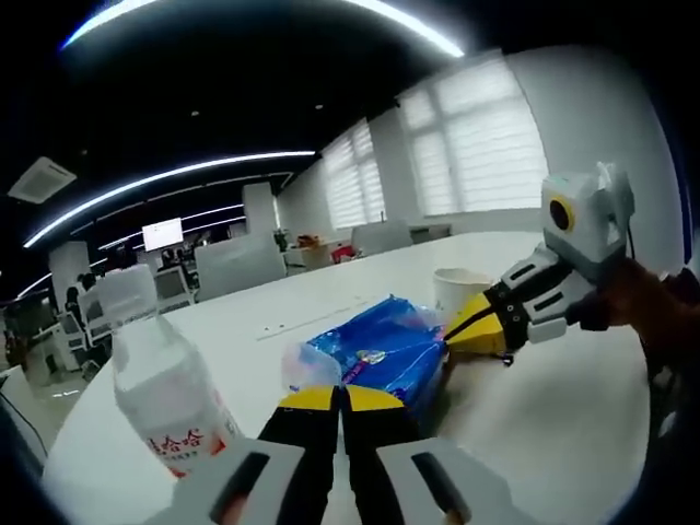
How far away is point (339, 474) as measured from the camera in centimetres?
13.2

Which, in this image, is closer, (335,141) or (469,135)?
(469,135)

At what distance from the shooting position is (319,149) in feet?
13.61

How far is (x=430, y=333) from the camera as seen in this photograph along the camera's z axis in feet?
0.59

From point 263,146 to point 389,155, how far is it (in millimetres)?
2299

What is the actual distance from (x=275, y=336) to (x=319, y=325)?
0.09 metres

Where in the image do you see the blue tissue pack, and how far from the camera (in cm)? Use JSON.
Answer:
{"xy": [377, 348], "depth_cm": 15.4}

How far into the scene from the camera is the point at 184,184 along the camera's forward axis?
11.948 ft

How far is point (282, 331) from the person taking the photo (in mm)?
433

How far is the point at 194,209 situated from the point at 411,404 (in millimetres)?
5975

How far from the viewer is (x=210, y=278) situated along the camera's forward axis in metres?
1.01

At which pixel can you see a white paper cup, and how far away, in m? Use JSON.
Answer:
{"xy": [459, 290], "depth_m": 0.216}

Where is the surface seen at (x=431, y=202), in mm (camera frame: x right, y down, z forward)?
(1047, -922, 2630)

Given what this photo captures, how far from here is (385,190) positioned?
319.6 centimetres

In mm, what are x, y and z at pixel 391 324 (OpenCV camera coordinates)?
(35, 38, 181)

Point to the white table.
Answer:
[547,438]

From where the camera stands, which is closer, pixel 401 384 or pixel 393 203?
pixel 401 384

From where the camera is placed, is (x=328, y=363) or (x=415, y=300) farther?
(x=415, y=300)

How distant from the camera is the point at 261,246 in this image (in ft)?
3.71

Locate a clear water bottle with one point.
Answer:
(164,383)

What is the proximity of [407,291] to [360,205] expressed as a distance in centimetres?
345.4
